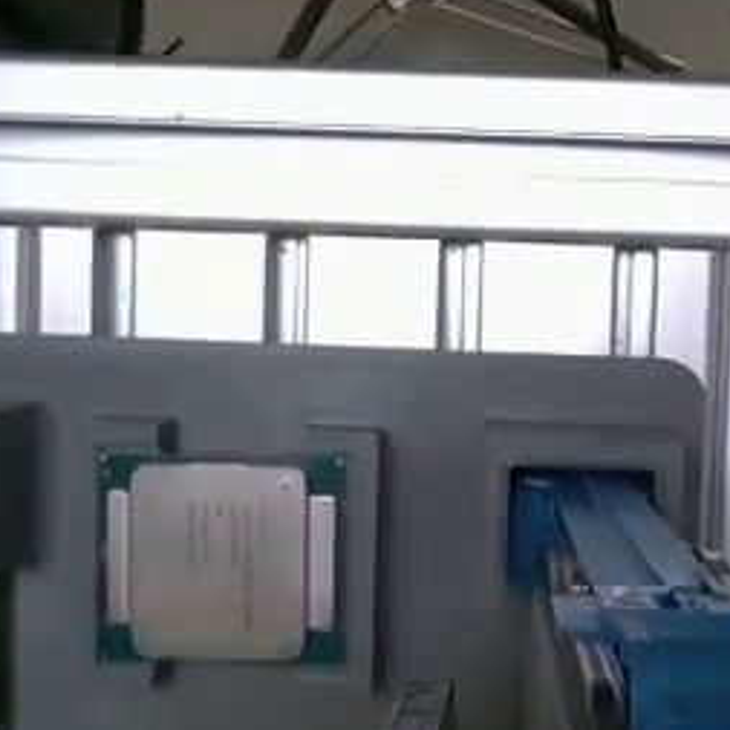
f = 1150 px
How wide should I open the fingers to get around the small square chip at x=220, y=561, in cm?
About 5.0 centimetres, judging by the image.
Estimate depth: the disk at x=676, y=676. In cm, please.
I'd estimate 11.9 centimetres.
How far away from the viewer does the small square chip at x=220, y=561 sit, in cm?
Somewhere near 23.9 centimetres.
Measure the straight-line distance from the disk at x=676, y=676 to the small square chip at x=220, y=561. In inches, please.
5.7 inches or so.
